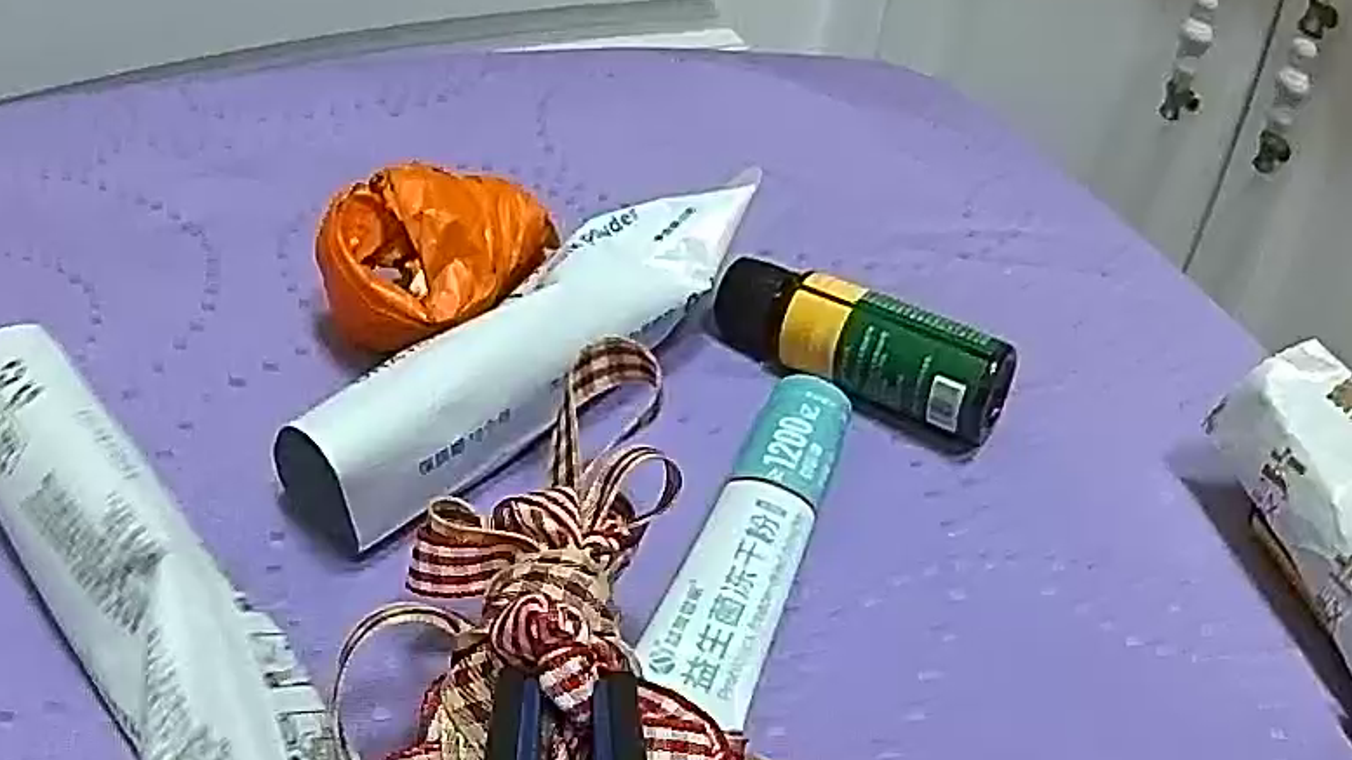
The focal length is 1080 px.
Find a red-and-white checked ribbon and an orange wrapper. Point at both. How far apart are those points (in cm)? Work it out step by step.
Red-and-white checked ribbon: pixel (542, 562), depth ≈ 15.2 cm
Orange wrapper: pixel (414, 247), depth ≈ 23.0 cm
Difference across the image ≈ 6.7 cm
Depth difference = 23.0 − 15.2 = 7.8 cm
Total distance = √(difference across the image² + depth difference²) = √(6.7² + 7.8²) = 10.3 cm
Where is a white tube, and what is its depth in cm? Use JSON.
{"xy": [455, 406], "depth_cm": 19.7}
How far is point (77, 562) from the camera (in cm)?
16.4
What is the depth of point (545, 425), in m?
0.22
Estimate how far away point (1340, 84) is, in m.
0.49
